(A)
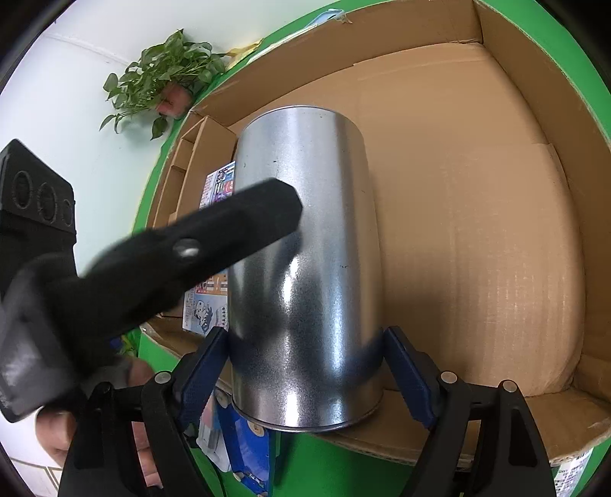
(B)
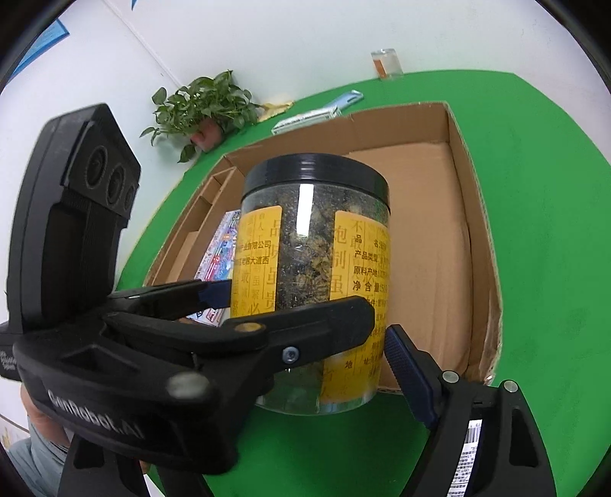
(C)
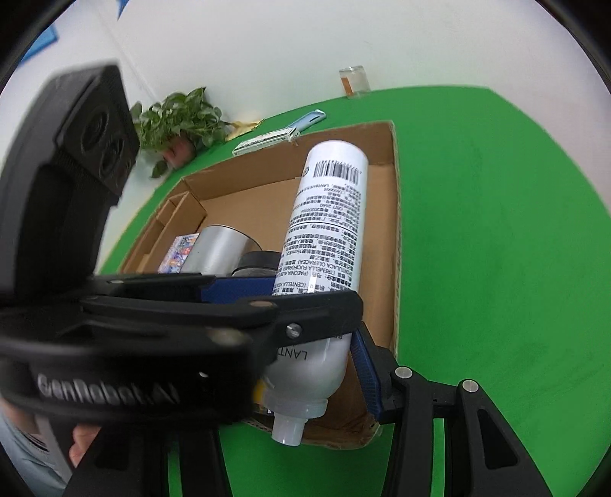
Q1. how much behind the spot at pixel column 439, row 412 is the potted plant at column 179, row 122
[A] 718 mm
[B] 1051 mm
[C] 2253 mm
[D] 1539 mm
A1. [A] 718 mm

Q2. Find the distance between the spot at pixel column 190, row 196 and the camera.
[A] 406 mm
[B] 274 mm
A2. [A] 406 mm

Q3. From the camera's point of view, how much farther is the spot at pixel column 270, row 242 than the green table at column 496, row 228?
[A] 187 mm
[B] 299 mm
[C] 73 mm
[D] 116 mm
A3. [D] 116 mm

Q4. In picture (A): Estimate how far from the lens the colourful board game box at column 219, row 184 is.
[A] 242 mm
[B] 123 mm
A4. [A] 242 mm

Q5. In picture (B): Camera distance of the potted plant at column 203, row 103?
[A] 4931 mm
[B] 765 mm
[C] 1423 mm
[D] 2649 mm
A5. [B] 765 mm

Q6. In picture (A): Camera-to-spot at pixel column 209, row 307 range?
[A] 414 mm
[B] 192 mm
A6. [B] 192 mm

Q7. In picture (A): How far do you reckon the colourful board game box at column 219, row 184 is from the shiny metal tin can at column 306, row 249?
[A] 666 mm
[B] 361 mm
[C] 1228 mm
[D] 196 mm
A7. [D] 196 mm

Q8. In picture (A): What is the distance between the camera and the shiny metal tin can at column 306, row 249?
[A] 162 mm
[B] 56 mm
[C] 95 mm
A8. [C] 95 mm

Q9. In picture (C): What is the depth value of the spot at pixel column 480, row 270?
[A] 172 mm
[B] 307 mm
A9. [A] 172 mm

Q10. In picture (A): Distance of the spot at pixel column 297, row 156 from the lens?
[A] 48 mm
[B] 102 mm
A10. [B] 102 mm

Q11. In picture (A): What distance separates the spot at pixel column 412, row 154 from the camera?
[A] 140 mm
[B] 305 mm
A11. [A] 140 mm

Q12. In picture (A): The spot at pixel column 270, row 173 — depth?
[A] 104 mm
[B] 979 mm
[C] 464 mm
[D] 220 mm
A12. [A] 104 mm

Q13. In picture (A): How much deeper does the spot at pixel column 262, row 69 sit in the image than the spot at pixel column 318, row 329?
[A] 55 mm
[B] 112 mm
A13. [B] 112 mm

